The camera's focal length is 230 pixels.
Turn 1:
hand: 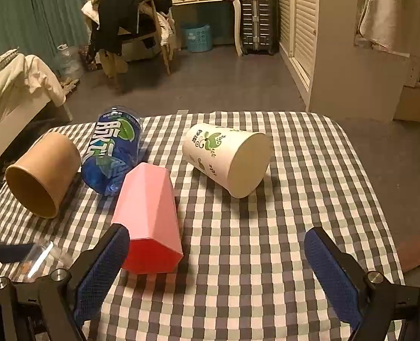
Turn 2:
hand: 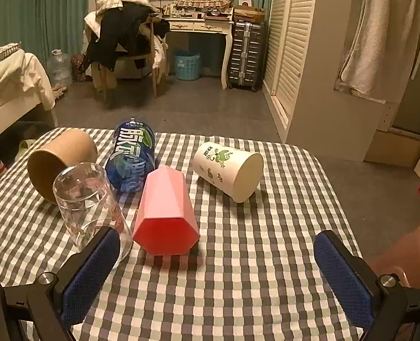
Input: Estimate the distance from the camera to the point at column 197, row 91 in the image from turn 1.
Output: 1608mm.
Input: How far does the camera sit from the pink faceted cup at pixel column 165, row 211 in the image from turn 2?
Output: 220mm.
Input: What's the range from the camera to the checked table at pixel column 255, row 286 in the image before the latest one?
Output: 183mm.
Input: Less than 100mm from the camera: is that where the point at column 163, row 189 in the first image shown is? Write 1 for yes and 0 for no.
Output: 0
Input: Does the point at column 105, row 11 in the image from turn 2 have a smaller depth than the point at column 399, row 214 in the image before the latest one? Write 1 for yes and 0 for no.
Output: 0
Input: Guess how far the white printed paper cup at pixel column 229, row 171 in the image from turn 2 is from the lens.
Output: 291mm.
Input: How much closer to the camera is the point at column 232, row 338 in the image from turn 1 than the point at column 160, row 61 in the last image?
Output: 1600mm.
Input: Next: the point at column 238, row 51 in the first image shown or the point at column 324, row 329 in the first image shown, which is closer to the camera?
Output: The point at column 324, row 329 in the first image shown.
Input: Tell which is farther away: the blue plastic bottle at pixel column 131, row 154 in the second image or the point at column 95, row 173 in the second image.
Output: The blue plastic bottle at pixel column 131, row 154 in the second image.
